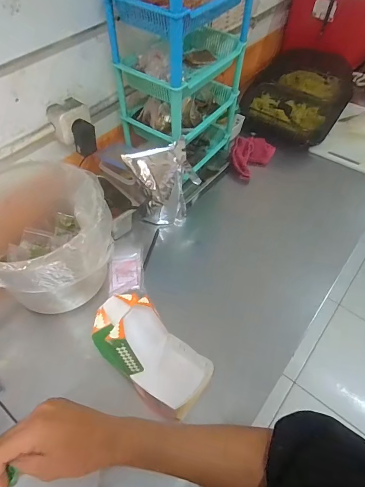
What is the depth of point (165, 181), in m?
0.804
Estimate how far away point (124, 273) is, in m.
0.755
